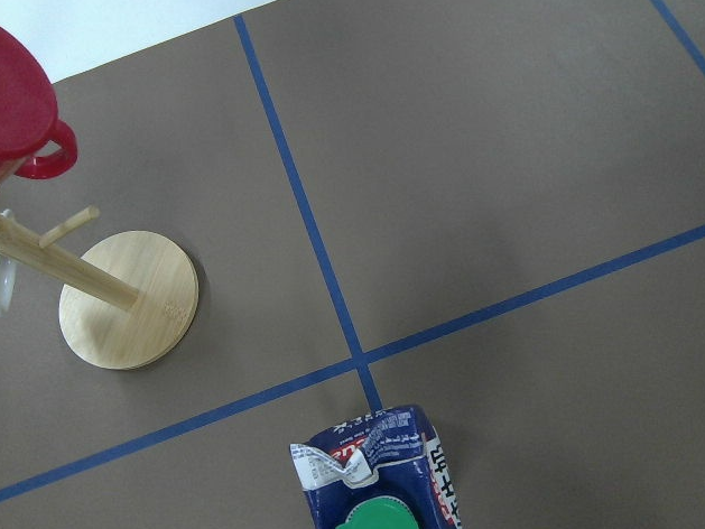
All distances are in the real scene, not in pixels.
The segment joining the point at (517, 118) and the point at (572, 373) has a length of 24.0 centimetres.
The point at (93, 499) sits 42.9 centimetres from the camera.
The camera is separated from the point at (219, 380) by 44.8 centimetres.
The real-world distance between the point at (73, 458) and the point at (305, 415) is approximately 20.2 centimetres.
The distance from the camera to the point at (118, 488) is 42.9 centimetres.
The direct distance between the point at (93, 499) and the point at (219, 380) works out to 13.8 centimetres.
